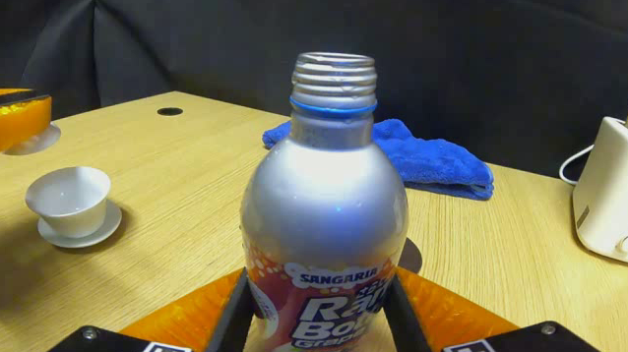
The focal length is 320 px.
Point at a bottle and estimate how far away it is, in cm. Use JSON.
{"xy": [323, 201], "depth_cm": 8.5}
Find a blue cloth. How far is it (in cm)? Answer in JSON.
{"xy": [441, 169], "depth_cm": 36.0}
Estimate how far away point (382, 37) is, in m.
0.429
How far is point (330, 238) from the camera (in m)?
0.084
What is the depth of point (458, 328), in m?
0.081
